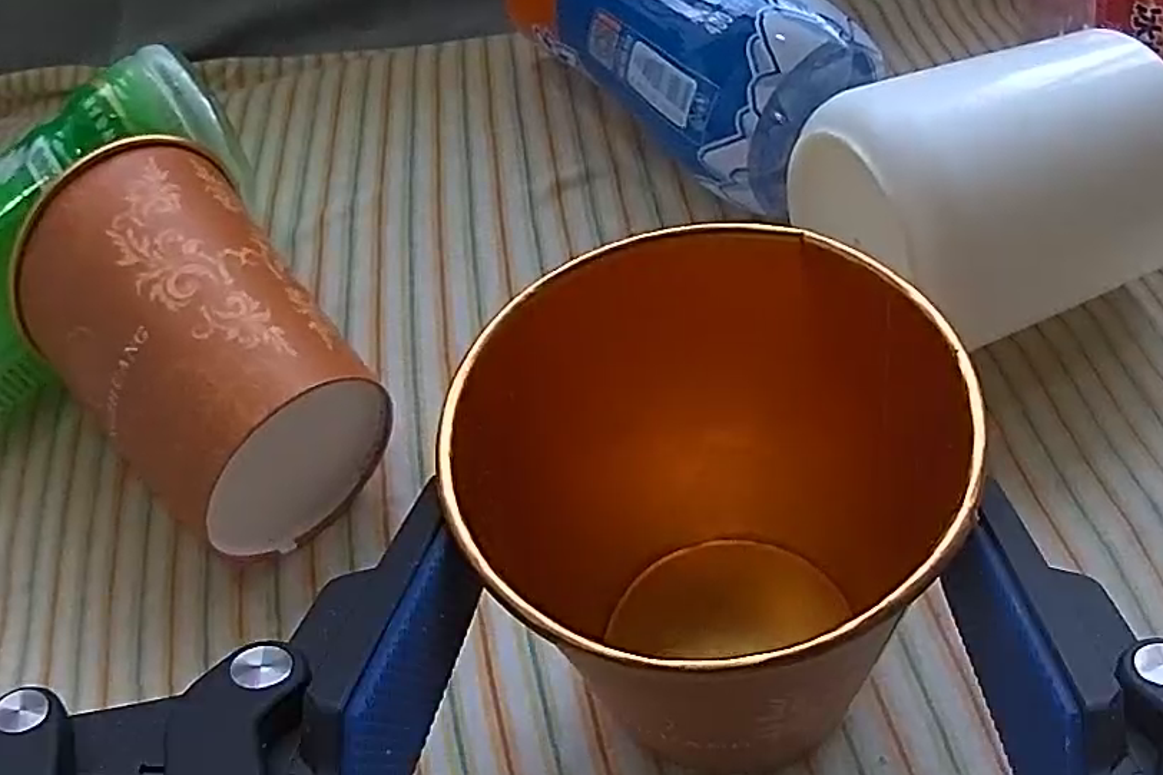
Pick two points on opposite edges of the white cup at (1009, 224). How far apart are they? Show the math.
Real span ≈ 6.7 cm
Edges: (967, 59), (1035, 323)
Span in pixels = sqrt((1035 - 967)^2 + (323 - 59)^2) = 273 px
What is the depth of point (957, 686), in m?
0.17
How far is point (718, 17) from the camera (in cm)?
23.8
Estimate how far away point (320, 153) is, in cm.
28.4
